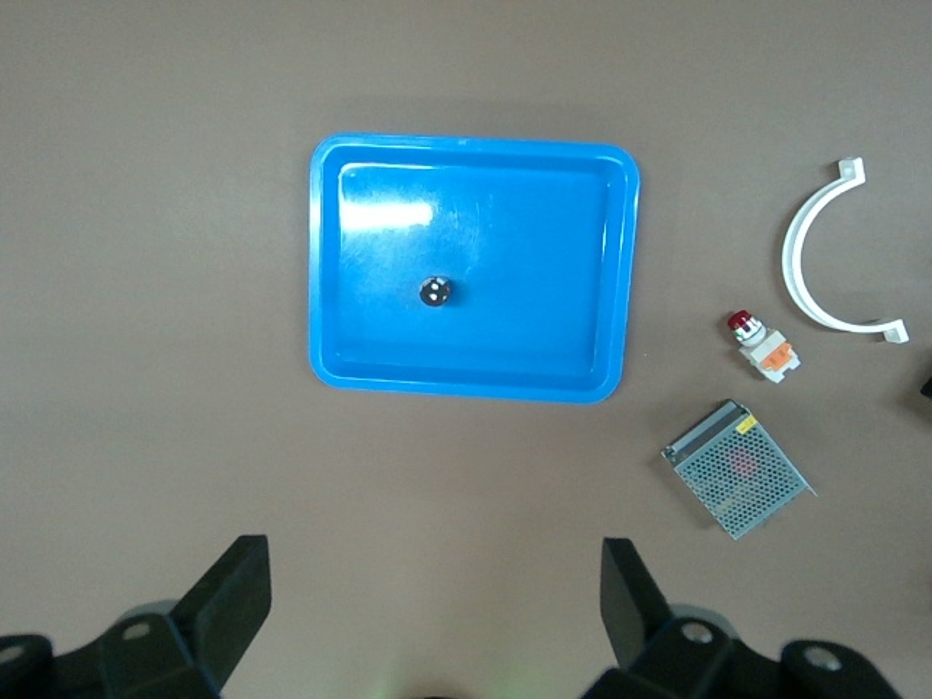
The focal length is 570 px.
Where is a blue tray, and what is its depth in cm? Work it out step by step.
Pixel: (471, 258)
Opposite edges: (311, 258), (629, 276)
Span in pixels = √((629 − 311)² + (276 − 258)²) = 319 px
Actual span ≈ 33.2 cm
Depth = focal length × actual span / span in pixels = 570 × 33.2 / 319 = 59.3 cm
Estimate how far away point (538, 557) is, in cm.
66.6
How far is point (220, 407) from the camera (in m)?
0.649
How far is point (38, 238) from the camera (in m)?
0.623
